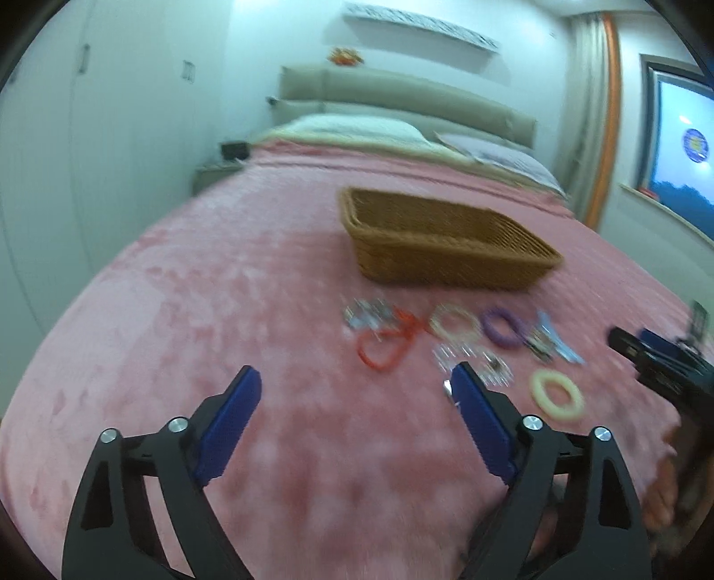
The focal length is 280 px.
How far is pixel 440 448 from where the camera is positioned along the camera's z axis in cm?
14.1

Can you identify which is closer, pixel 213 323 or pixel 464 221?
pixel 213 323

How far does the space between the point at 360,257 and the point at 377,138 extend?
1.070 m

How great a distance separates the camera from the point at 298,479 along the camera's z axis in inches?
4.63

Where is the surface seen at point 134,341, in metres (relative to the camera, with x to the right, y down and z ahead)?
(-0.183, 0.038, 0.170)

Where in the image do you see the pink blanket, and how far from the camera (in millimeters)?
(201, 312), 213 millimeters

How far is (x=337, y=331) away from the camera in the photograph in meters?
0.218

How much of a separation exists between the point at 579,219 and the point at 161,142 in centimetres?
284.5

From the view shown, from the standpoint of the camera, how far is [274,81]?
1410 millimetres

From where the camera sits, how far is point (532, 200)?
3.612ft

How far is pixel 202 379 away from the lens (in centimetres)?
15.9

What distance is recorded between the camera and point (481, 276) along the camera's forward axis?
28.5 centimetres

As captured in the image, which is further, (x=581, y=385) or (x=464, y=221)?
(x=464, y=221)

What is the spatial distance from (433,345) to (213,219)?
388mm

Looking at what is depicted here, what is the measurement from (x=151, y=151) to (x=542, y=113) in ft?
9.117

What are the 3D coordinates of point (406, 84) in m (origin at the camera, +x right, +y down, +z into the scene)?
(0.319, -1.355, 1.356)

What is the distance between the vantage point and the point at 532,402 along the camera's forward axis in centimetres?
17.1

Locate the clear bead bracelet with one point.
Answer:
[473,362]
